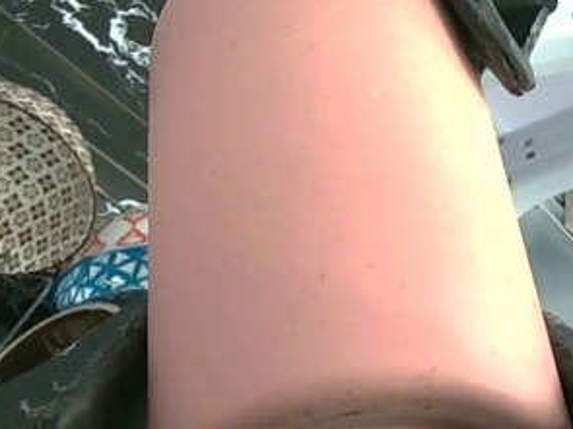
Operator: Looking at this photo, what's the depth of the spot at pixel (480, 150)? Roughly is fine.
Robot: Its depth is about 13 centimeters.
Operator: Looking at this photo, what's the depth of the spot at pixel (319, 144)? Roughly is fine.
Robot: Its depth is about 12 centimeters.
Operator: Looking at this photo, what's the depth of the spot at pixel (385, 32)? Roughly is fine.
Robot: Its depth is about 14 centimeters.
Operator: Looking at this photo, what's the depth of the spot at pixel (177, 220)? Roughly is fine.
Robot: Its depth is about 12 centimeters.
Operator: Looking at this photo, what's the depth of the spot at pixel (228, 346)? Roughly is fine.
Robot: Its depth is about 10 centimeters.
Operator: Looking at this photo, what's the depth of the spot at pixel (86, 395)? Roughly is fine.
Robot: Its depth is about 10 centimeters.
